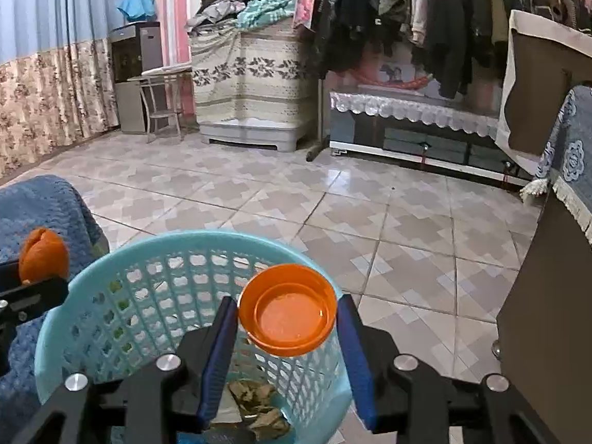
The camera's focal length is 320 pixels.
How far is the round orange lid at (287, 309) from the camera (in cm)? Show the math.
Actual span ≈ 4.0 cm
Opposite edges: (287, 263), (287, 357)
Apparent span = 357 − 263 = 94 px
Distance = focal length × actual span ÷ apparent span = 320 × 4.0 ÷ 94 = 13.6 cm
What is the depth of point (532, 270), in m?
0.546
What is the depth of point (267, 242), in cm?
30.3
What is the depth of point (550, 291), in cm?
44.8
